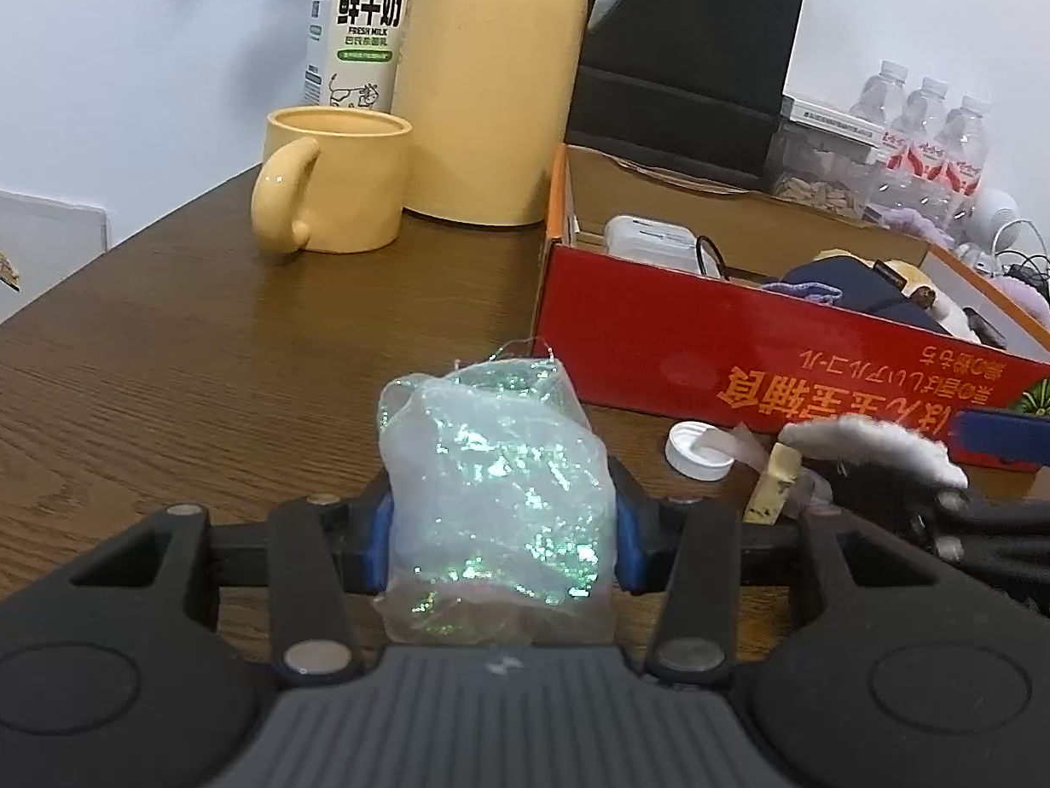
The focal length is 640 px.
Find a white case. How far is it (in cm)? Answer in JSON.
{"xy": [648, 236], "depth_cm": 37.3}
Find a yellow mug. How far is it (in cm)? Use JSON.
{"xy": [330, 178], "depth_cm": 35.8}
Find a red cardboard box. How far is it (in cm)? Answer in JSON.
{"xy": [681, 341], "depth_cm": 25.8}
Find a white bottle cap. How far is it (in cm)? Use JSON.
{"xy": [699, 450], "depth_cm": 24.4}
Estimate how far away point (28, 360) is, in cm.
22.6
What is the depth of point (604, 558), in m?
0.108
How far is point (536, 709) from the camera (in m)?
0.051
